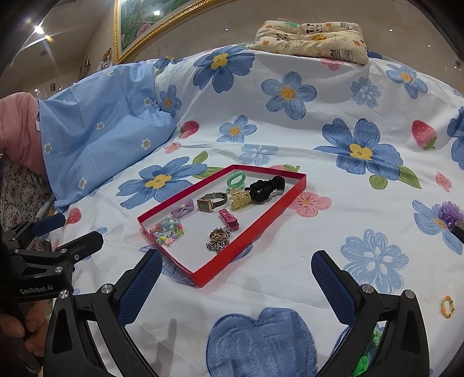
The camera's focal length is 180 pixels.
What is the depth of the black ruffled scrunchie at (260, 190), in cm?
35.5
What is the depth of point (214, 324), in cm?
13.4
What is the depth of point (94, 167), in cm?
51.3
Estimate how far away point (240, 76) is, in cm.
52.9
